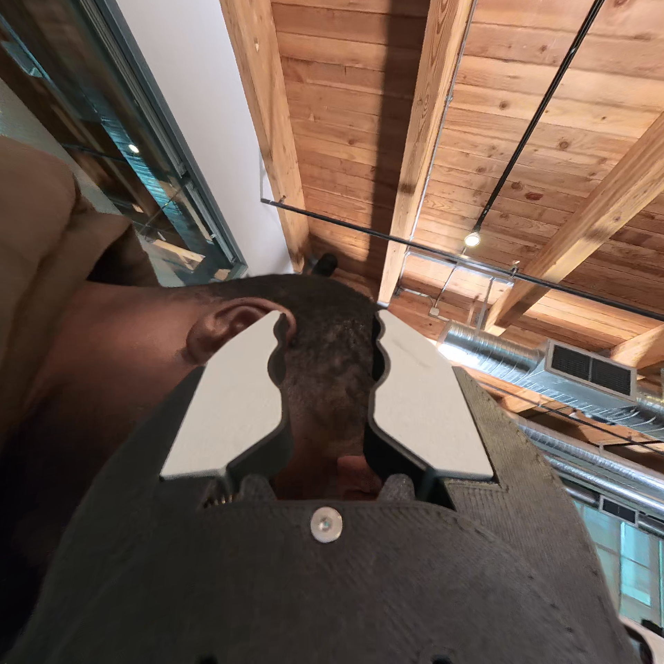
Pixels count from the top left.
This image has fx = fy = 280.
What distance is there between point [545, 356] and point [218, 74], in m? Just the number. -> 3.29
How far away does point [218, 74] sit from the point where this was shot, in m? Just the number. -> 1.84
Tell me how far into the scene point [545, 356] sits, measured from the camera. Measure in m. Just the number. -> 2.42
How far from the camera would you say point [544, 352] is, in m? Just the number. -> 2.46
